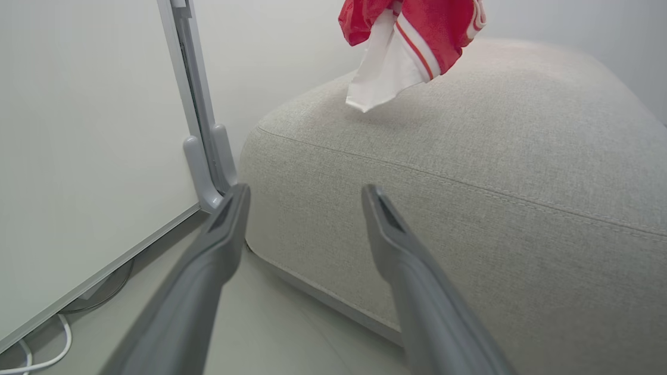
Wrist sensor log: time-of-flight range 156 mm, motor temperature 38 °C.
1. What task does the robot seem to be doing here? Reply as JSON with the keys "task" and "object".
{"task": "possibly approaching a piece of fabric to pick it up", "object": "red and white cloth"}
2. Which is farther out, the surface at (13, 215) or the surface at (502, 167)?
The surface at (13, 215)
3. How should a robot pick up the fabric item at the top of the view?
Pinch a loose fold of the cloth gently and lift it slowly so it doesn't snag or slip.
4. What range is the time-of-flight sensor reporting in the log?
The time-of-flight sensor is reporting 156 mm.
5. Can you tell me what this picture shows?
Two grey gripper fingers point toward a light grey upholstered piece of furniture with a red and white cloth above it, beside a white panel with cables near the floor.
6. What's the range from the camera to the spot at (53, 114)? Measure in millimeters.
About 377 millimeters
